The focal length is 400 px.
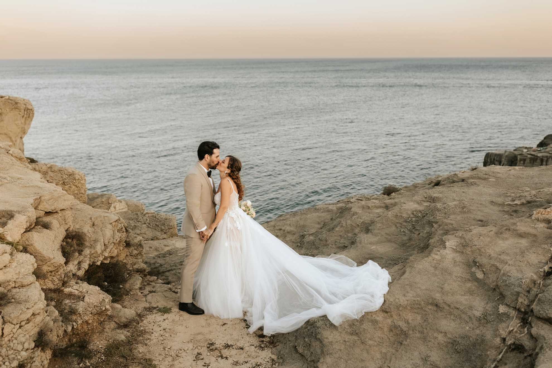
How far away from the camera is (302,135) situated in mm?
43750

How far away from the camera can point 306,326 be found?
6559 millimetres

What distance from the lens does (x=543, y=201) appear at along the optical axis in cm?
878

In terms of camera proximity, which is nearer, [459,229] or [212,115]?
[459,229]

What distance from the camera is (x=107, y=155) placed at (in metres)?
35.2

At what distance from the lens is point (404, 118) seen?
53375 mm

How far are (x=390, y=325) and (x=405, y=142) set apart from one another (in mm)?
35834

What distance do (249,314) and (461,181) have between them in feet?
26.3

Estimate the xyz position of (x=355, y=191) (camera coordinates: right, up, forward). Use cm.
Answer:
(520, -50, 2644)

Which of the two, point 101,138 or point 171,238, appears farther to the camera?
point 101,138

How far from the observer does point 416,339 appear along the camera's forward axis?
5848mm

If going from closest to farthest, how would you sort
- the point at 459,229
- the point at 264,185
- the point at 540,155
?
the point at 459,229
the point at 540,155
the point at 264,185

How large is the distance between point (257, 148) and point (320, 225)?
1057 inches

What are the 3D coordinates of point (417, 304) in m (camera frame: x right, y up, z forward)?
(2.21, -1.89, 6.31)

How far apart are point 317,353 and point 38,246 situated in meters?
4.77

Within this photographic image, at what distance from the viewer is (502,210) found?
29.2ft

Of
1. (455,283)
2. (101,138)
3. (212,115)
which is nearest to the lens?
(455,283)

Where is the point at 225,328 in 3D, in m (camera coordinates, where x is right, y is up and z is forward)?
(-0.88, -2.52, 7.03)

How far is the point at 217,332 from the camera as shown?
6.93 m

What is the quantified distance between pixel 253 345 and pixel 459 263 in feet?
12.3

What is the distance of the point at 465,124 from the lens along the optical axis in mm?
48031

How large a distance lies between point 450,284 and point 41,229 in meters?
7.00

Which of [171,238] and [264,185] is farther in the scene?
[264,185]
